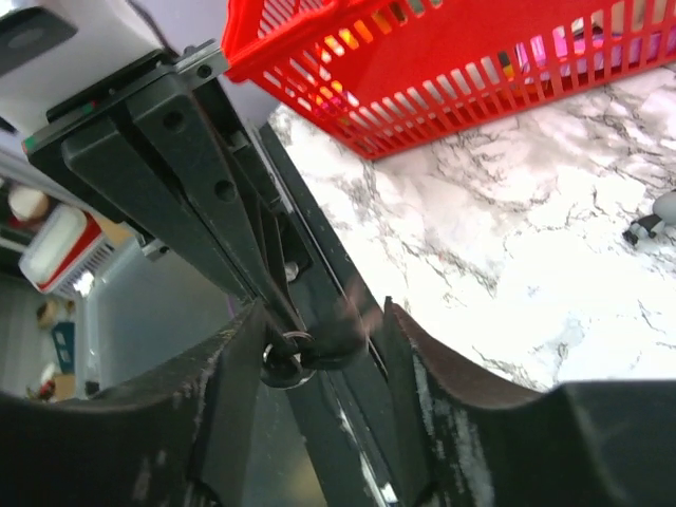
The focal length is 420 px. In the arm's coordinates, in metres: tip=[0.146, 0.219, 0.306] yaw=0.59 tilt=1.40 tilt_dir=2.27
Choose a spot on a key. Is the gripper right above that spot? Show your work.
Key: at (336, 336)
Spot straight below the gripper: (364, 330)
Error right in the image ≈ -0.011 m
Error up in the image ≈ -0.001 m
Image right, in the arm's axes = (cos(yaw), sin(yaw)) = (cos(0.59), sin(0.59)) = (0.831, 0.556)
Image up, in the arm's axes = (-sin(yaw), cos(yaw)) = (-0.556, 0.831)
Move = error right × image right + error up × image up = -0.011 × (0.831, 0.556) + (-0.001) × (-0.556, 0.831) = (-0.009, -0.007) m
New position = tip + move = (0.146, 0.219) + (-0.009, -0.007) = (0.137, 0.212) m
Length of the move = √((-0.009)² + (-0.007)²) = 0.011 m
Lined up (within 0.02 m)? 0.011 < 0.02, so yes
